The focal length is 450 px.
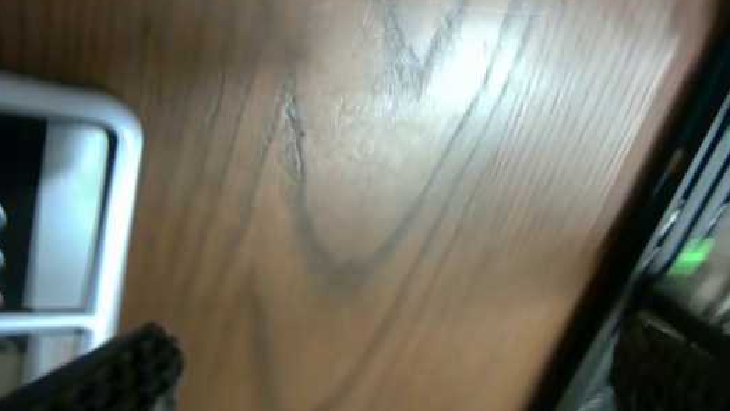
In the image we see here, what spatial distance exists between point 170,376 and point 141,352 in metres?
0.014

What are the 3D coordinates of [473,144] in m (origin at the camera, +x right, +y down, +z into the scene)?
(0.048, -0.027, 0.197)

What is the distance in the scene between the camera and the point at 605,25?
0.625 ft

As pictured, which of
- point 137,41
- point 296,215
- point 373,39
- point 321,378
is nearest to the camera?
point 137,41

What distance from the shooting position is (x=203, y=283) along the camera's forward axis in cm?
18.5

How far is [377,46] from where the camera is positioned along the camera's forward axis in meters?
0.164

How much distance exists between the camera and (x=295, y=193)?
0.590ft

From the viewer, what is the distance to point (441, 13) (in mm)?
165

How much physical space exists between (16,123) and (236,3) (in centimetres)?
6.9

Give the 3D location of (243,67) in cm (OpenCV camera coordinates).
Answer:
(-4.0, -4.6, 15.3)

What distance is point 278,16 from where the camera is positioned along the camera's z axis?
14.9cm

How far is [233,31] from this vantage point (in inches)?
5.78

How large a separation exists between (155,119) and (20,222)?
4.7 centimetres

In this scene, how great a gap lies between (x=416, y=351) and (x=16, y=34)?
21.1 cm

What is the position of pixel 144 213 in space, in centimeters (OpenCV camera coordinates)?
(-7.7, 0.3, 16.4)

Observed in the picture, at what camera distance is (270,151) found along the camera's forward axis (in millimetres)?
169

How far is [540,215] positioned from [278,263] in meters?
0.134

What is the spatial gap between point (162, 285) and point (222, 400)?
70mm

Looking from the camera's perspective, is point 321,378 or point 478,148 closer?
point 478,148

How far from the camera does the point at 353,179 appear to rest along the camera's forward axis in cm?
18.5

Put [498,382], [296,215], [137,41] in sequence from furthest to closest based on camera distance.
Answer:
[498,382], [296,215], [137,41]

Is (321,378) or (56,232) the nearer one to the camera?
(56,232)
